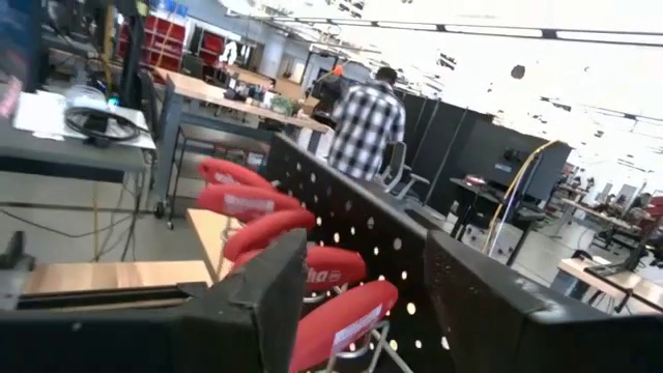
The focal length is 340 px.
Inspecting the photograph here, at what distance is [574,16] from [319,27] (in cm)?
285.9

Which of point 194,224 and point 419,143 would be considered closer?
point 194,224

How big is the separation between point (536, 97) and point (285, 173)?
15.460 ft

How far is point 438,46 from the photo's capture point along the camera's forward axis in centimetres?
446.7

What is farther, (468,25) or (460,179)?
(468,25)

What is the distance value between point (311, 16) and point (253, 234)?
4.802 m

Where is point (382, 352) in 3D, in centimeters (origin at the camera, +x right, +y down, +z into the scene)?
(2.7, 9.3, 18.9)

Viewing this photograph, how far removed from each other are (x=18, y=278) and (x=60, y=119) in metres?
0.466

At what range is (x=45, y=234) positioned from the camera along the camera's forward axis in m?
1.901

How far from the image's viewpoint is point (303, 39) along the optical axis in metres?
4.338

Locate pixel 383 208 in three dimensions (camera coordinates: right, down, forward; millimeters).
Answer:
(31, 13, 210)

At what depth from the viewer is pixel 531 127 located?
415.8 cm

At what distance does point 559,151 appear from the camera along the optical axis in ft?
7.755

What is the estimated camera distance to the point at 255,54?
428.6 centimetres

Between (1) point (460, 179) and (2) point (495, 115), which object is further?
(2) point (495, 115)

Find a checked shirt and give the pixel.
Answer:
(365,123)

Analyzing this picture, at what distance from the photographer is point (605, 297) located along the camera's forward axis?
6.320 ft

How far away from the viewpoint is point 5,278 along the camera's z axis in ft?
1.800
